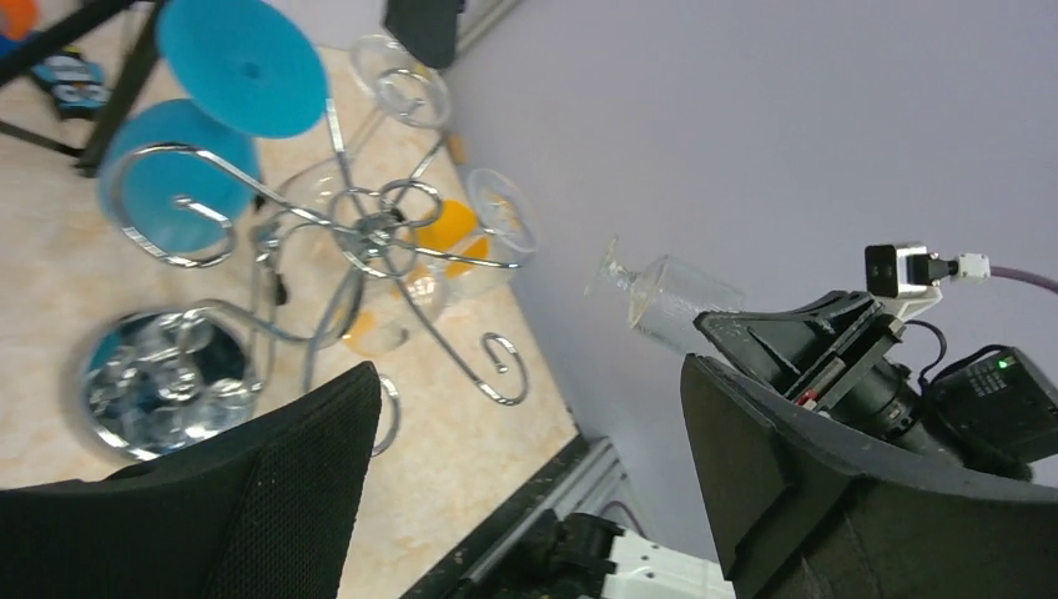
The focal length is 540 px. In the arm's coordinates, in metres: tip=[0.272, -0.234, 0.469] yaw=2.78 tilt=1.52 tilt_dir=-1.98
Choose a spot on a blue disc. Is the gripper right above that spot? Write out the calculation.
Blue disc: pixel (240, 55)
Where the gripper would land: (103, 571)
Gap right in the image ~ -0.096 m, ignoring height (the point only appears right of the landing spot because of the viewpoint)
Gap up in the image ~ 0.171 m
Image right, in the arm's axes = (cos(yaw), sin(yaw)) = (cos(2.78), sin(2.78)) = (-0.935, 0.354)
Image up, in the arm's axes = (-sin(yaw), cos(yaw)) = (-0.354, -0.935)
Move = gap right * image right + gap up * image up = -0.096 * (-0.935, 0.354) + 0.171 * (-0.354, -0.935) = (0.029, -0.194) m
New position = tip + move = (0.272, -0.234) + (0.029, -0.194) = (0.301, -0.428) m
Distance to move = sqrt(0.029**2 + (-0.194)**2) = 0.196 m
Lined up (within 0.02 m)? 0.196 >= 0.02, so no
